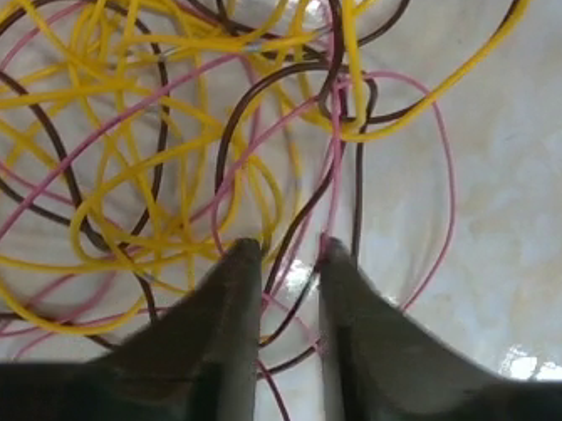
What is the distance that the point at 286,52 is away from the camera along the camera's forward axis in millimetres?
170

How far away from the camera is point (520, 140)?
0.627 ft

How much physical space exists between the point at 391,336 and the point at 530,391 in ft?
0.19

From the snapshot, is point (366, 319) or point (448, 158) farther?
point (448, 158)

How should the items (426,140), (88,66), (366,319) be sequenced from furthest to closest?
(426,140), (88,66), (366,319)

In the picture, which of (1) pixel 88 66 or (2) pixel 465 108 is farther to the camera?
(2) pixel 465 108

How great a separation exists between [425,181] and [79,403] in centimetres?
16.2

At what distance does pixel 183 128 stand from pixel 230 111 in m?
0.01

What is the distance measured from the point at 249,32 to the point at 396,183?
59 mm

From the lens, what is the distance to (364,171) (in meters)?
0.18

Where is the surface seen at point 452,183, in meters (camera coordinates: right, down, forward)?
(0.049, -0.008, 0.189)

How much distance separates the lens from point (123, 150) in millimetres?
169

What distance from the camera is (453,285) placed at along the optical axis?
7.71 inches

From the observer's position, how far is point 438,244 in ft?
0.63

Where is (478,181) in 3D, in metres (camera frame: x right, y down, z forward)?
(0.058, -0.008, 0.191)

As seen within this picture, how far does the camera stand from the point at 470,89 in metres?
0.18

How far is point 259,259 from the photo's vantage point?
0.13 m

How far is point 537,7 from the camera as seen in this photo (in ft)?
0.60

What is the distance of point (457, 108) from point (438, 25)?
0.02m

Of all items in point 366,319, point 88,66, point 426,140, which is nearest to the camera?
point 366,319

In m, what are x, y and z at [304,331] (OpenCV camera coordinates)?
(0.007, 0.034, 0.189)

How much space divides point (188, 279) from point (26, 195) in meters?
0.05

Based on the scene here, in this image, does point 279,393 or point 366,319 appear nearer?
point 366,319
